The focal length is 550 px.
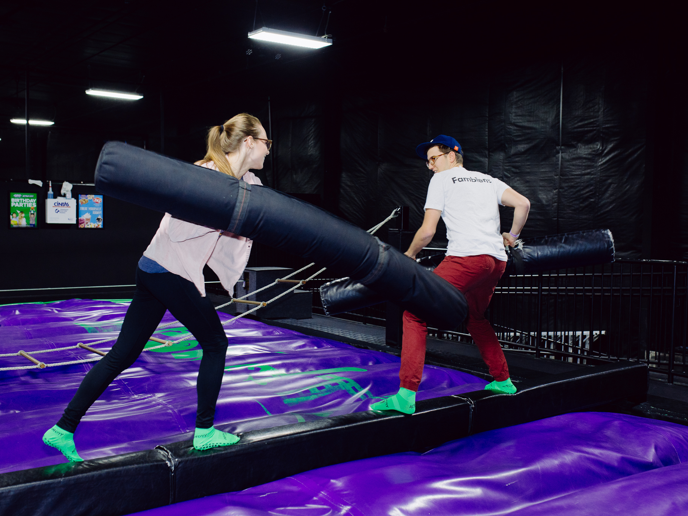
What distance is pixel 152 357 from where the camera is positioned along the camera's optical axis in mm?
4495

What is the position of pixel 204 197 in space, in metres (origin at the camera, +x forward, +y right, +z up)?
(1.95, -0.50, 0.21)

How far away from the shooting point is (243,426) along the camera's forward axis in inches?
112

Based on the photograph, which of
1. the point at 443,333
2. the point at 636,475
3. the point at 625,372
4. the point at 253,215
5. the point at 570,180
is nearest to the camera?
the point at 253,215

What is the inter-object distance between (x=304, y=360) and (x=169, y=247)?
235 cm

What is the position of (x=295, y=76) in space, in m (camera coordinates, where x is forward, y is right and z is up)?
(13.35, -1.17, 4.42)

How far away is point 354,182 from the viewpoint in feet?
40.5

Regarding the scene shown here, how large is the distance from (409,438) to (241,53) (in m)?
11.3

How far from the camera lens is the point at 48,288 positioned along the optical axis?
8.91 metres

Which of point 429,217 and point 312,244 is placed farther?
point 429,217

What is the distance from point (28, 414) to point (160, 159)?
6.36ft

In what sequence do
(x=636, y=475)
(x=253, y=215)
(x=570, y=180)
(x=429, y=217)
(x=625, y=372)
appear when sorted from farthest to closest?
(x=570, y=180)
(x=625, y=372)
(x=429, y=217)
(x=636, y=475)
(x=253, y=215)

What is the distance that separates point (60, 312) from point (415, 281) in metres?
5.63

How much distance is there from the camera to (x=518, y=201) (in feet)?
10.8

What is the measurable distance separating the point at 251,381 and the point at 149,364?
38.5 inches

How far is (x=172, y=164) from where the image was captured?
76.0 inches

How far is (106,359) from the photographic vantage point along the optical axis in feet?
7.82

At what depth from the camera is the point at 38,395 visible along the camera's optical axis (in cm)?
340

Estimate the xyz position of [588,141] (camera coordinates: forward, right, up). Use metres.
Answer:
(8.69, 3.81, 1.82)

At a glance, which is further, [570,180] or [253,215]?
[570,180]

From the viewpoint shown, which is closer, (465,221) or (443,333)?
(465,221)

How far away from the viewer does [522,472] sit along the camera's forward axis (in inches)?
100

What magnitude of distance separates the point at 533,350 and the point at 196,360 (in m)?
5.16
